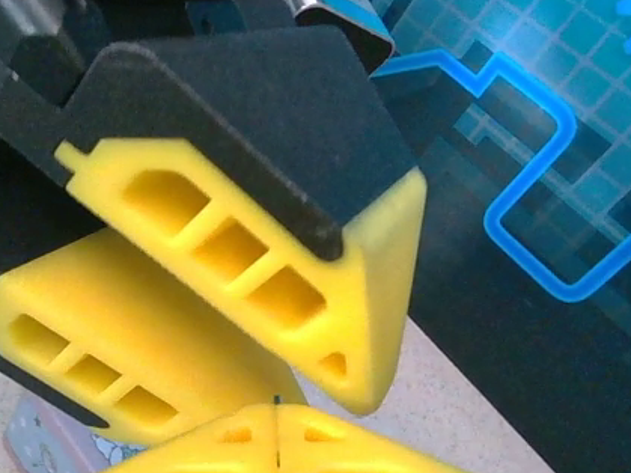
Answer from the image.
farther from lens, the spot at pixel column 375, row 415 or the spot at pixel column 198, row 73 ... the spot at pixel column 375, row 415
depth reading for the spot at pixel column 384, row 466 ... 7 centimetres
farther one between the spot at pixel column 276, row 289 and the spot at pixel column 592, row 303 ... the spot at pixel column 592, row 303
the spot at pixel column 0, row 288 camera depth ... 9 centimetres
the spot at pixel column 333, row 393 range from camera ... 9 centimetres
